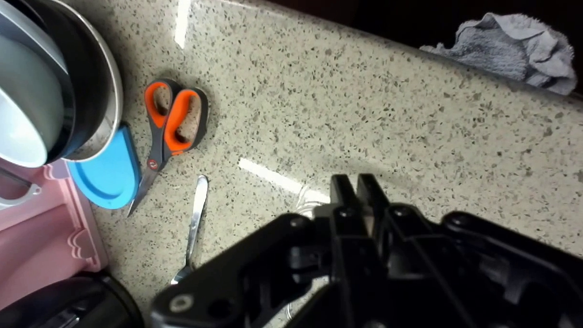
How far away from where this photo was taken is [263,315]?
0.107m

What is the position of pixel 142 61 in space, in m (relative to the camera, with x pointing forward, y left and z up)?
(0.363, 0.152, 0.105)

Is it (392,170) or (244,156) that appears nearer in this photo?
(392,170)

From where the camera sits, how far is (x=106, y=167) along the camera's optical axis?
16.41 inches

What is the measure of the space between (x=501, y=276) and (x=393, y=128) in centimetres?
19.9

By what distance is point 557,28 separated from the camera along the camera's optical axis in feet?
2.905

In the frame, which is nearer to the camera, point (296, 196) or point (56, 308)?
point (296, 196)

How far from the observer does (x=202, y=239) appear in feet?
1.350

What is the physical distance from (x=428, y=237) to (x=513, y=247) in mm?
26

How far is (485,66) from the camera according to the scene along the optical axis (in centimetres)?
31.8

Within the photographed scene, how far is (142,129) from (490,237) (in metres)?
0.367

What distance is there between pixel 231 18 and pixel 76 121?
6.66 inches

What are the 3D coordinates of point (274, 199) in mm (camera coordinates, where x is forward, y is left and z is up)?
(358, 18, -36)

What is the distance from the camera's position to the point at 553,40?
0.296 m

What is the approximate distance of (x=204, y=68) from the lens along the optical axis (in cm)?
34.0

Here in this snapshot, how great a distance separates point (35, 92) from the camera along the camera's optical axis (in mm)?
305

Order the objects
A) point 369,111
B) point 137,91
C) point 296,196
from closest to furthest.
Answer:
point 369,111
point 296,196
point 137,91

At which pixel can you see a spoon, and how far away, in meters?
[194, 223], 0.401 meters
